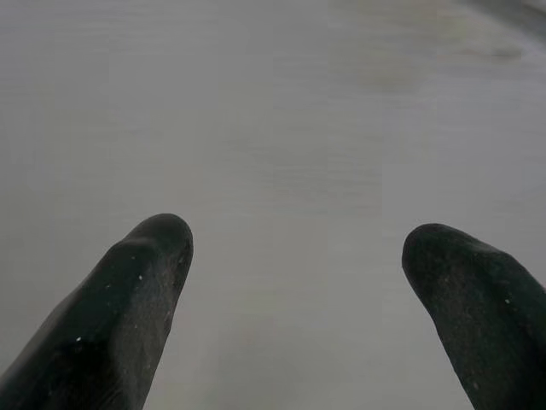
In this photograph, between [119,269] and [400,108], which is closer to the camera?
[119,269]

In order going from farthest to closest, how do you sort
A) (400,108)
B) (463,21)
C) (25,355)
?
(400,108) > (463,21) > (25,355)

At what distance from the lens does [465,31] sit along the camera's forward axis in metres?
0.142

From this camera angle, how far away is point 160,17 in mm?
155

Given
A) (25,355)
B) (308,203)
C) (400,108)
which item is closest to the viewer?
(25,355)

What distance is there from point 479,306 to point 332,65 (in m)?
0.122

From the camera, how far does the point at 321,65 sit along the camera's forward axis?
0.516ft

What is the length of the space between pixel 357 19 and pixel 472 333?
128 millimetres

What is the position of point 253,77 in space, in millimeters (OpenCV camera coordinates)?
(-11, -60, 165)

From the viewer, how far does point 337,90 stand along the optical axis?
0.163m

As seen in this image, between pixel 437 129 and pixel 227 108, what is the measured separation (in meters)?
0.104

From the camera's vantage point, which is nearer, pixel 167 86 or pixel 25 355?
pixel 25 355

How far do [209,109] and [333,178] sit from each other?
0.246ft

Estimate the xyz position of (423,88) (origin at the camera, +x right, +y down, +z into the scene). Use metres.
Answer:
(0.067, -0.052, 0.156)

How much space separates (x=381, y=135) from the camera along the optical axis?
0.171m

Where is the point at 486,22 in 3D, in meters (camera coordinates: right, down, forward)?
(0.086, -0.073, 0.139)

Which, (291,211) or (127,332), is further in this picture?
(291,211)

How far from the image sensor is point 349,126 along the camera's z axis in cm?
17.2

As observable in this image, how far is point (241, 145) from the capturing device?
18.6cm

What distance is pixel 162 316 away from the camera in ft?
0.257

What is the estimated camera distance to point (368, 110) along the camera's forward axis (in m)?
0.166

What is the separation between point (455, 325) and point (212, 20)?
150 mm

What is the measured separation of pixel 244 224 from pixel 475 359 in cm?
15.7
